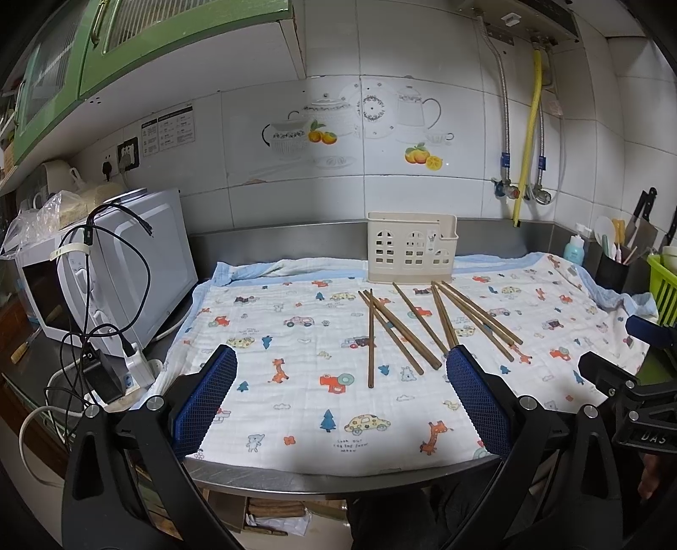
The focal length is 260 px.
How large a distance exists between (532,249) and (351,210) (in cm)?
59.4

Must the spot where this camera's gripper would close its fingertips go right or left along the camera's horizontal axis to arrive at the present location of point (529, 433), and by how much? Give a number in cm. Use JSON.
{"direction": "right", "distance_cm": 5.3}

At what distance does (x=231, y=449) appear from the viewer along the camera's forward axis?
0.225m

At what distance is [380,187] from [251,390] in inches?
20.11

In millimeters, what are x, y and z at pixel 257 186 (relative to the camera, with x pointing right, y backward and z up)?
(-200, -577, 209)

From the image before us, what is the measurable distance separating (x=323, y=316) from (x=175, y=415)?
409 mm

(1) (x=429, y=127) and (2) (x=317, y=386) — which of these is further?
(1) (x=429, y=127)

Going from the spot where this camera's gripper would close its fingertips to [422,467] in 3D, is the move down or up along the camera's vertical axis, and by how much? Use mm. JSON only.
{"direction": "down", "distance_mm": 166}

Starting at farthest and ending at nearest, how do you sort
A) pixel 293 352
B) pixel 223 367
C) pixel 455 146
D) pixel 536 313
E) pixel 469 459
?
pixel 455 146 → pixel 536 313 → pixel 293 352 → pixel 469 459 → pixel 223 367

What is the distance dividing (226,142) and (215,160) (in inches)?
2.06

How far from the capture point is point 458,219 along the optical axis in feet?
2.039

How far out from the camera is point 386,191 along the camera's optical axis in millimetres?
605

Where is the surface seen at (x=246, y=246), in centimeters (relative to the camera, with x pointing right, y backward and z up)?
(-23.5, -61.2, 6.7)

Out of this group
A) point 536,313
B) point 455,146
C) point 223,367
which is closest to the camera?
point 223,367

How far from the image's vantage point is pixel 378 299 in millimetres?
508

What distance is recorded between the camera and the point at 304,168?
56.8cm

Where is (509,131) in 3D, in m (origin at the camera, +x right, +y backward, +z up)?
(0.436, -0.499, 0.371)

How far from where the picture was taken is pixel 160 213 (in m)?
0.422

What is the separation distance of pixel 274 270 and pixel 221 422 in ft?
1.322

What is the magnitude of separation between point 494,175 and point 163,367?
0.847 m

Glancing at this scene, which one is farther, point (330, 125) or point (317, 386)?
point (330, 125)

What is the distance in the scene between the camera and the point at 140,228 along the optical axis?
1.179 ft

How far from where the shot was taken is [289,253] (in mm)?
626

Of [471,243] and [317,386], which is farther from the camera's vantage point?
[471,243]

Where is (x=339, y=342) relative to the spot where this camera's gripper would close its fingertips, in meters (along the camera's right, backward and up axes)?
(-0.003, -0.269, -0.073)

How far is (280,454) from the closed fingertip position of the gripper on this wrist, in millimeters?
198

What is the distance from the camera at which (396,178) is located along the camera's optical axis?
1.940 ft
